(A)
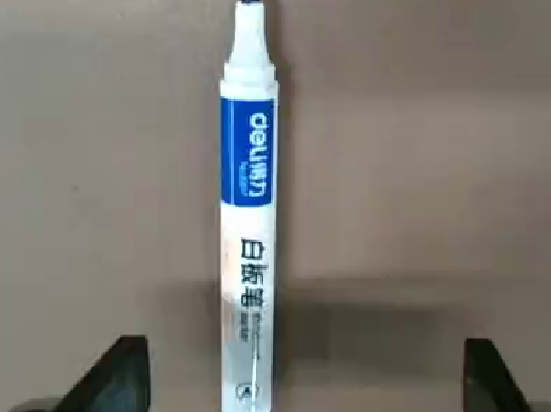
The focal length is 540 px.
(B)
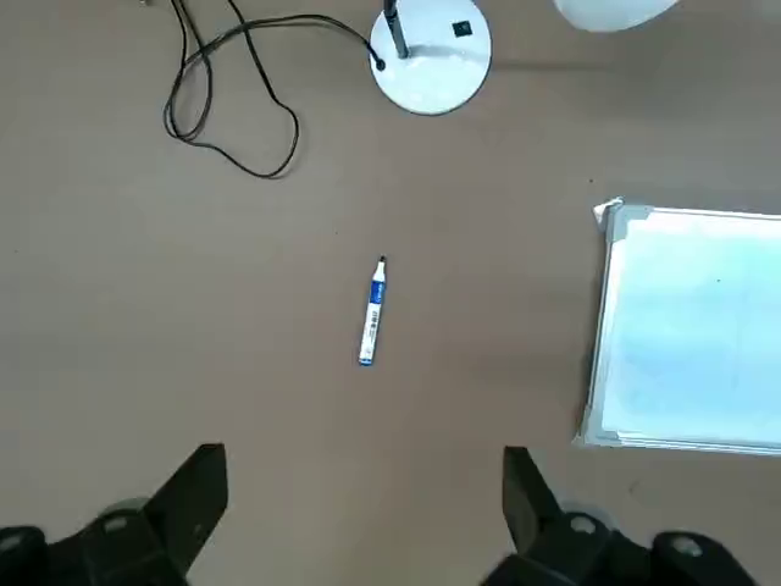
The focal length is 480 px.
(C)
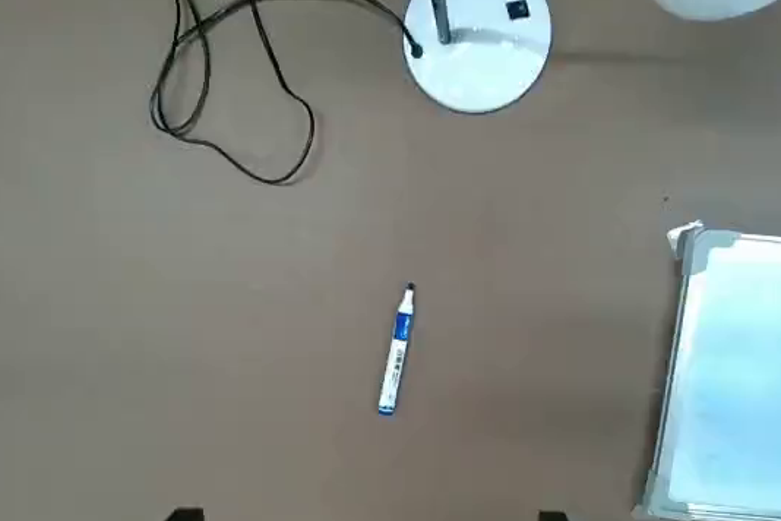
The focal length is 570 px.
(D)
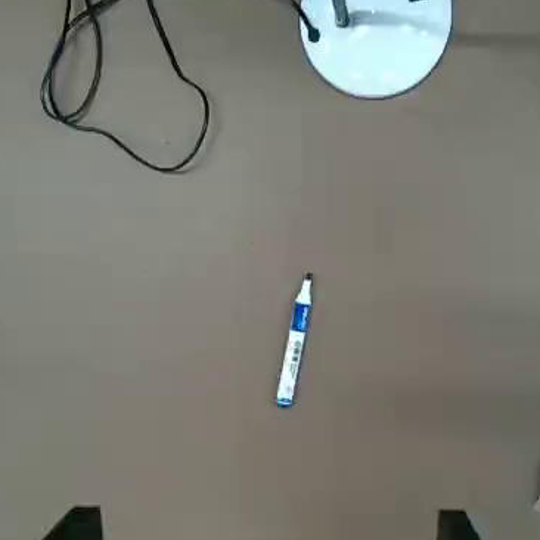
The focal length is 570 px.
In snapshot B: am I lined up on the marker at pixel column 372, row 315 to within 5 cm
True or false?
true
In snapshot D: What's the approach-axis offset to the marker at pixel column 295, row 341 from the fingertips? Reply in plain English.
41.4 cm in the pointing direction.
